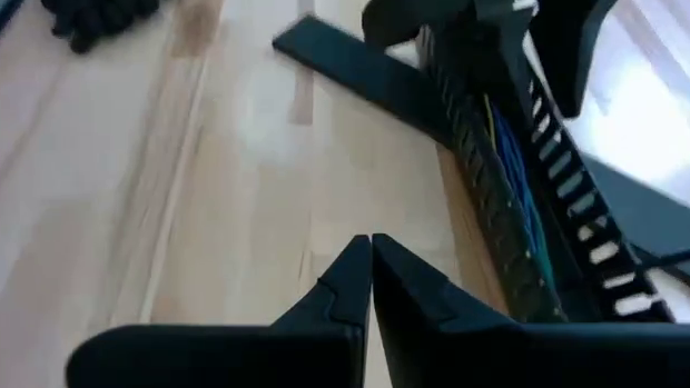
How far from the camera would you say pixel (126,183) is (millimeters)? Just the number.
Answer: 250
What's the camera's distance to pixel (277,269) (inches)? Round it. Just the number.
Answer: 9
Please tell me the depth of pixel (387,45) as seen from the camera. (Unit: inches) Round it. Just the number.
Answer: 8
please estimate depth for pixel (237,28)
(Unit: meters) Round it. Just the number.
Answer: 0.33
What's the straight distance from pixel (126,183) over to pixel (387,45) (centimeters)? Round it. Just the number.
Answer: 20
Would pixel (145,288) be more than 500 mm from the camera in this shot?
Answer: No.
